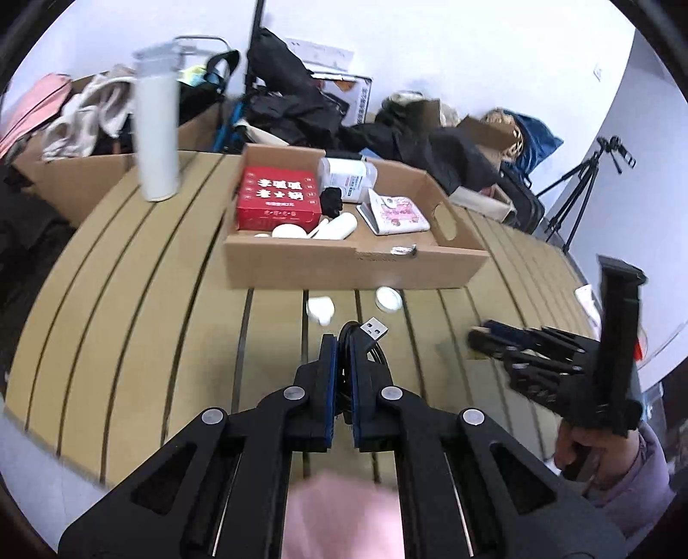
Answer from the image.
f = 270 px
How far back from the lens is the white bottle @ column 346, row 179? The camera is 36.8 cm from the white bottle @ column 346, row 179.
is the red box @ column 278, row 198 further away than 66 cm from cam No
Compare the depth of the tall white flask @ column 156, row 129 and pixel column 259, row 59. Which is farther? Looks like pixel column 259, row 59.
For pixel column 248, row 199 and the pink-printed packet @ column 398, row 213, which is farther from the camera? The pink-printed packet @ column 398, row 213 is the farther one.
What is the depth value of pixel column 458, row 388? Roughly 25.0 cm.
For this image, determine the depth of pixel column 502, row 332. 21.8 cm, roughly.
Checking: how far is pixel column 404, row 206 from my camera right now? I'd say 42.2 cm.
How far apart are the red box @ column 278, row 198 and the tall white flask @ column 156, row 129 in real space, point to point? ~19.5 cm
